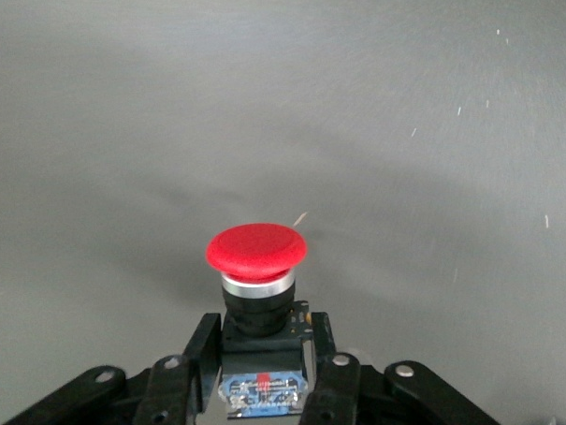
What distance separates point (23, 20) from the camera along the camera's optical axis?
18.7cm

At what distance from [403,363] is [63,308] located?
0.225m

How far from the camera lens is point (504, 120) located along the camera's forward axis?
188mm

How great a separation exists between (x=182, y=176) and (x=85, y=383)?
0.124 m

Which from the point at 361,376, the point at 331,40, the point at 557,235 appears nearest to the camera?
the point at 361,376

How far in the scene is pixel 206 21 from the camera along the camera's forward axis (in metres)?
0.182

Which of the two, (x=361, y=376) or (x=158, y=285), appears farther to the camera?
(x=158, y=285)

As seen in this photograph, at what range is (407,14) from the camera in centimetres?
17.5

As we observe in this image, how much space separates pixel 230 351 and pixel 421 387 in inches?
2.88

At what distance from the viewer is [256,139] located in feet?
0.652

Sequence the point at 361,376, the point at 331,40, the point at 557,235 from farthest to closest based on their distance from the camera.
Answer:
the point at 557,235 → the point at 331,40 → the point at 361,376

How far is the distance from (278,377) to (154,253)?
0.389 feet

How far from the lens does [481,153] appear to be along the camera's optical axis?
0.194 m

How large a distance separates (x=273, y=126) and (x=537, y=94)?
0.137 m

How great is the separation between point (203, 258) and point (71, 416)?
131mm

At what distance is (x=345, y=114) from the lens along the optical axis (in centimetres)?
19.2

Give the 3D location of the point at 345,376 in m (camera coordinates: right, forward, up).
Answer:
(0.019, 0.108, -0.049)

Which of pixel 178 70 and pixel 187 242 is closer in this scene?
pixel 178 70

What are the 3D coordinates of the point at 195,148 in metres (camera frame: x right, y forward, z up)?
(-0.049, 0.202, 0.036)

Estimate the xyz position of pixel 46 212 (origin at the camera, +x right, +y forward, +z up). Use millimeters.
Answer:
(-143, 220, 0)

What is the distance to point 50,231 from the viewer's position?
0.735 feet

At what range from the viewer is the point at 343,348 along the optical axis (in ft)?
0.774

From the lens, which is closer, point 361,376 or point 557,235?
point 361,376
